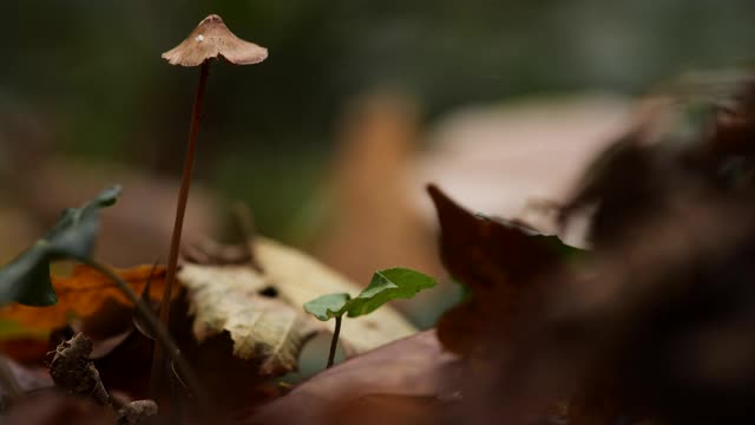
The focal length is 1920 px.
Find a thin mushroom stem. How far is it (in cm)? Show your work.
Pixel: (178, 226)
Endpoints: (152, 396), (207, 60)
Span in pixels = √((207 − 152)² + (396 − 60)²) = 340 px
Real span ≈ 6.2 cm
Depth = focal length × real span / span in pixels = 1920 × 6.2 / 340 = 35.0 cm
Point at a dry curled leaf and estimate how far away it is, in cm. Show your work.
Pixel: (277, 306)
Endpoints: (178, 278), (414, 329)
Span in pixels = √((414 − 178)² + (329 − 278)²) = 241 px
Real span ≈ 5.2 cm
Depth = focal length × real span / span in pixels = 1920 × 5.2 / 241 = 41.4 cm
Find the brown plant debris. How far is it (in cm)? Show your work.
Pixel: (78, 370)
Endpoints: (63, 342), (99, 404)
Span in pixels = √((99 − 63)² + (404 − 342)²) = 72 px
Real span ≈ 1.3 cm
Depth = focal length × real span / span in pixels = 1920 × 1.3 / 72 = 34.7 cm
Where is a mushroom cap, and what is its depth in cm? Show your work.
Pixel: (215, 46)
Endpoints: (163, 53), (267, 50)
Span in pixels = √((267 − 163)² + (53 − 50)²) = 104 px
Real span ≈ 1.8 cm
Depth = focal length × real span / span in pixels = 1920 × 1.8 / 104 = 33.2 cm
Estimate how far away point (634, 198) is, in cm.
31.7
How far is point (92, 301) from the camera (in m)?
0.416
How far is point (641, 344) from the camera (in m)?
0.280
